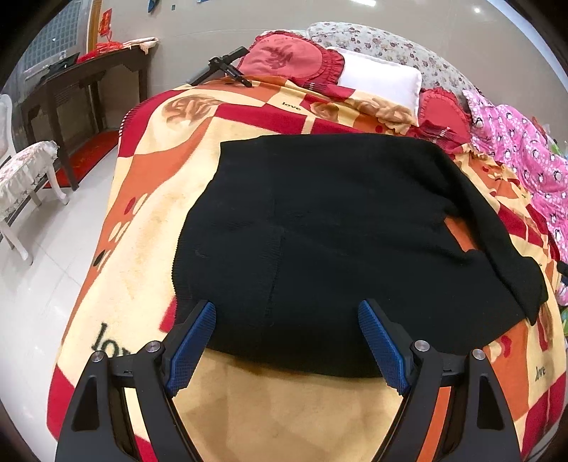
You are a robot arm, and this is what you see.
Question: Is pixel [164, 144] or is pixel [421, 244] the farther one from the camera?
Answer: Pixel [164, 144].

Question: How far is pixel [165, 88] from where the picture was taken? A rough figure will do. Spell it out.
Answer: One hundred eighteen centimetres.

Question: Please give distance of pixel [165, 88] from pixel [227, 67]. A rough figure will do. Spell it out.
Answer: One hundred seven centimetres.

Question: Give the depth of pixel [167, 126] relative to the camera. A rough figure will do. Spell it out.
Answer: Forty-four centimetres.

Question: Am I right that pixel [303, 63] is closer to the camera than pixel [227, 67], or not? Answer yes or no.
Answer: No.

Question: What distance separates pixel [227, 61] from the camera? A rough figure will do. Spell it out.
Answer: Fifty-six centimetres.

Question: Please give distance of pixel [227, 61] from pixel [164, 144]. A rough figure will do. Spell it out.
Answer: Forty-three centimetres.

